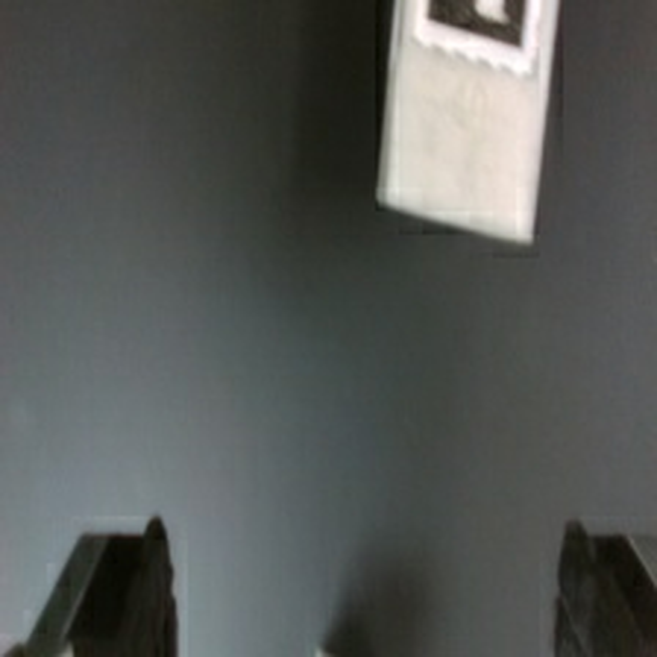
1. distance from camera to the loose leg at 470,124? Report lengths in cm. Leave out the unit.
9.8
2. distance from camera to the spot at pixel 174,297? Report lengths in cm. Leave out the unit.
13.3
3. distance from camera to the spot at pixel 54,65? Report lengths in cm. Leave out the unit.
13.0
4. distance from camera to the spot at pixel 203,435? Report lengths in cm. Leave out the unit.
13.6
5. distance from camera to the spot at pixel 74,291? Report lengths in cm. Leave out the unit.
13.4
6. distance from camera to the spot at pixel 376,544? Report lengths in cm. Leave out the unit.
13.6
7. From the camera, how far is the spot at pixel 444,585? Report lengths in cm. Leave out the unit.
13.6
8. Tell me the distance from the viewpoint to the spot at pixel 514,344. Report lengths in cm. Leave out the unit.
13.1
